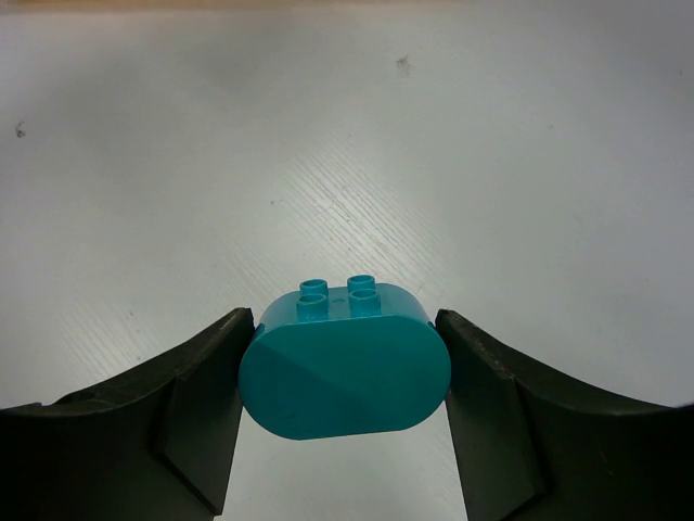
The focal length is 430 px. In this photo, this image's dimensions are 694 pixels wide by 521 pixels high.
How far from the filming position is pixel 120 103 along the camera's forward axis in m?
0.389

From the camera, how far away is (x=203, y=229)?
0.345 meters

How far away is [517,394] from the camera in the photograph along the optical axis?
0.253ft

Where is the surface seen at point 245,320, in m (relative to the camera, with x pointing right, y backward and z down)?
(-0.032, -0.139, 0.020)

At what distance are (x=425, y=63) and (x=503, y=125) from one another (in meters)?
0.092

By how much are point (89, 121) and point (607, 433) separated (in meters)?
0.450

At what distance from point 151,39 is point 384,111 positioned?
0.241 m

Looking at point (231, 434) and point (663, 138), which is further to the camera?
point (663, 138)

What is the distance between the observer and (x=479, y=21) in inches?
15.68

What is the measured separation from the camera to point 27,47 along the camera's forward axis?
0.416m

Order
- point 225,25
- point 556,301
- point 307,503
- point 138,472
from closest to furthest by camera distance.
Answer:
point 138,472 < point 307,503 < point 556,301 < point 225,25

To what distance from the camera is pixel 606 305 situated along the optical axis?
31.0cm

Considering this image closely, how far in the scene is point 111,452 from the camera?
0.062 meters

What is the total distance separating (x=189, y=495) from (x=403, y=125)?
0.332 m

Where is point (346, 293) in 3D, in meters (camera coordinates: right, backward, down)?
(0.001, -0.145, 0.012)

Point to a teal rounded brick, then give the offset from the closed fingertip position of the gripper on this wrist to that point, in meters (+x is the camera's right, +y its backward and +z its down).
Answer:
(345, 375), offset (0.001, 0.025, 0.013)

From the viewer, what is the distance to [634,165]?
1.129ft

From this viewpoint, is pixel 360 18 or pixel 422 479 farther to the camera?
pixel 360 18
